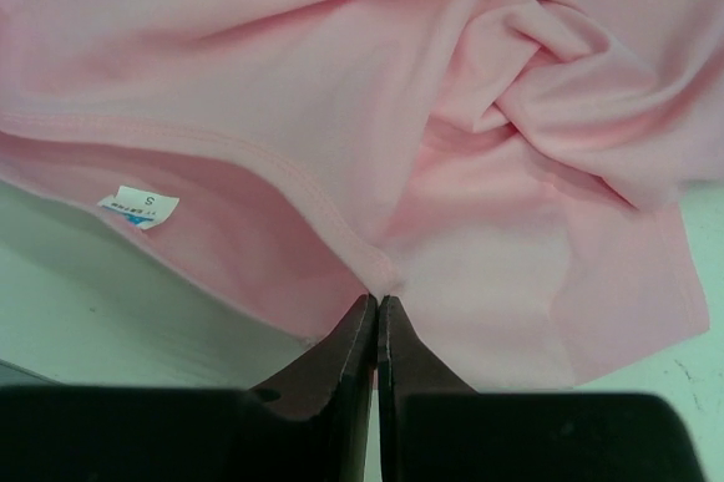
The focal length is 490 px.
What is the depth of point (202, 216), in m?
0.237
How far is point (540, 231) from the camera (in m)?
0.276
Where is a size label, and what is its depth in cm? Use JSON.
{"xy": [145, 209], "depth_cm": 22.8}
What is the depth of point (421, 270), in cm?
25.6
